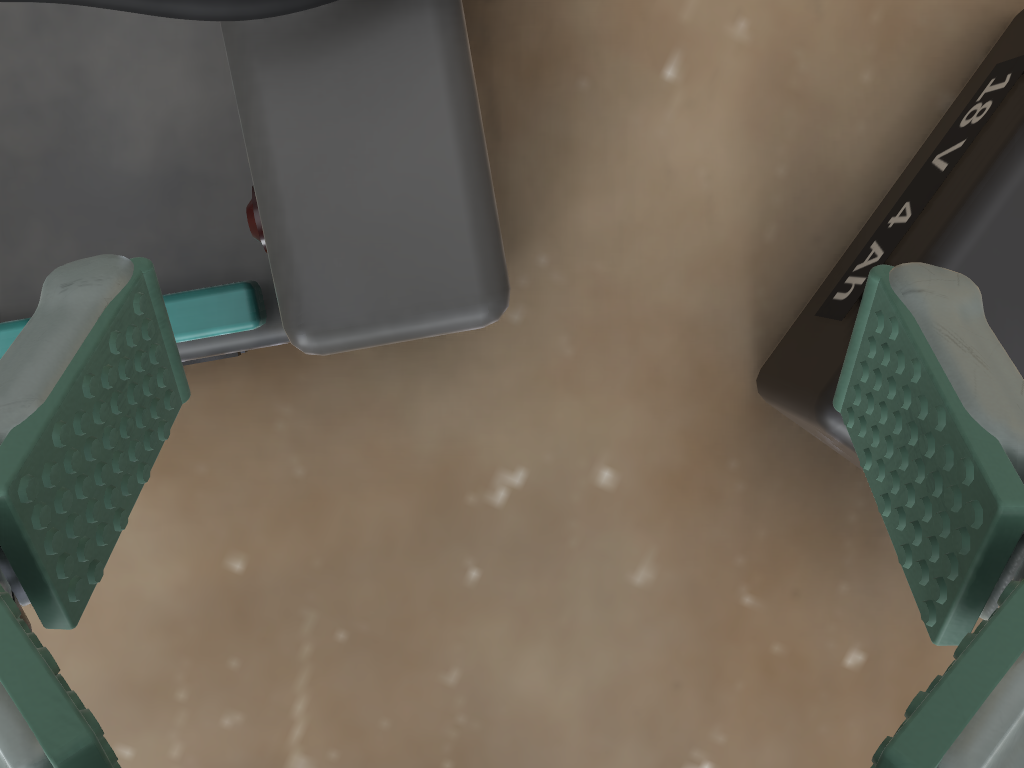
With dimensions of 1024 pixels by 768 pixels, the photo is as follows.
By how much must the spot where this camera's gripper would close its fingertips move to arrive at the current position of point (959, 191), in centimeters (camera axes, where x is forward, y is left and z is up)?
(5.9, -9.3, 3.2)

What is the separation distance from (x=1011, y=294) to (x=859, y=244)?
0.141ft

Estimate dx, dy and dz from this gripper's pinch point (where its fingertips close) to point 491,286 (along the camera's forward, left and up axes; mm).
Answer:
(24, 3, 8)

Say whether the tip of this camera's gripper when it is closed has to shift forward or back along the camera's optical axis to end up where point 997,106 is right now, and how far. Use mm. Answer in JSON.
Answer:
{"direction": "forward", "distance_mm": 67}

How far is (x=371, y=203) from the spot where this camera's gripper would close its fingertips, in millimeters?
37

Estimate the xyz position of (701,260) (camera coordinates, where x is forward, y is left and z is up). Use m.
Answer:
(0.236, -0.047, 0.031)

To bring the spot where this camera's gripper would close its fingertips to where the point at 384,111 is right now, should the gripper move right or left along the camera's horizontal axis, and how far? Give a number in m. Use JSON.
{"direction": "left", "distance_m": 0.020}

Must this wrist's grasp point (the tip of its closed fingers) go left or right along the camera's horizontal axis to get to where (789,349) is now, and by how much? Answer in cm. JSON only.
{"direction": "right", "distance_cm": 6.6}

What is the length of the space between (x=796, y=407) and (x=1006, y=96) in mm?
80

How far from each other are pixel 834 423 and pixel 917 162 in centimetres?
7.5

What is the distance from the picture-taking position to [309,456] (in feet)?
0.779

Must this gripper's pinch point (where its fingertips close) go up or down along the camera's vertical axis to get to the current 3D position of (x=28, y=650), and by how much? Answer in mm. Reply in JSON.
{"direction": "down", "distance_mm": 31}

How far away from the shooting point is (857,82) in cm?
23.2

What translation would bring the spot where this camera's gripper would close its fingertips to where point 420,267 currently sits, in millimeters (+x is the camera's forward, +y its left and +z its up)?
(22, 15, 11)

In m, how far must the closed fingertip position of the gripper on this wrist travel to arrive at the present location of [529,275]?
0.100

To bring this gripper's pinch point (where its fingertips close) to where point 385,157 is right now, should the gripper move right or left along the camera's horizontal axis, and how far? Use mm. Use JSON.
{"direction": "left", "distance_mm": 20}

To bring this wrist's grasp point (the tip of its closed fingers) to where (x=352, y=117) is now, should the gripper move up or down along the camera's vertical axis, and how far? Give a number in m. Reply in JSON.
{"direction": "up", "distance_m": 0.035}

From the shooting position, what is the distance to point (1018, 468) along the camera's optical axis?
100mm

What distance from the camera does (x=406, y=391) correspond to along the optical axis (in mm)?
237

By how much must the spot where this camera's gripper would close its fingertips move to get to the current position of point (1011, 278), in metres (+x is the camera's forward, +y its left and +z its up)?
(0.054, -0.100, 0.013)
